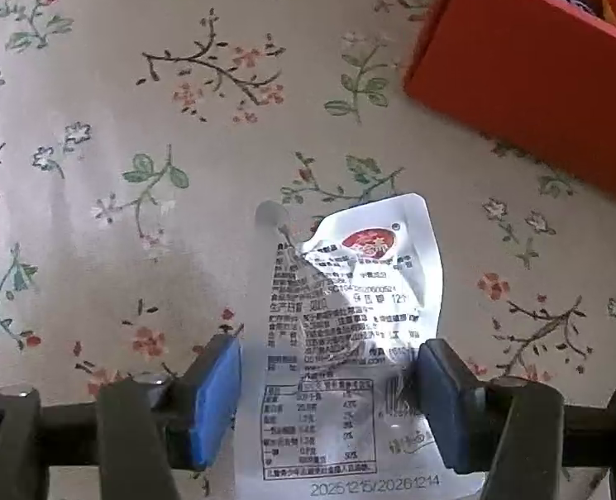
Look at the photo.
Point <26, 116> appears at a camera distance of 19.6 centimeters.
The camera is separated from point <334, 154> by 21.2 centimeters.
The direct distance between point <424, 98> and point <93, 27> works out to 12.8 centimeters.
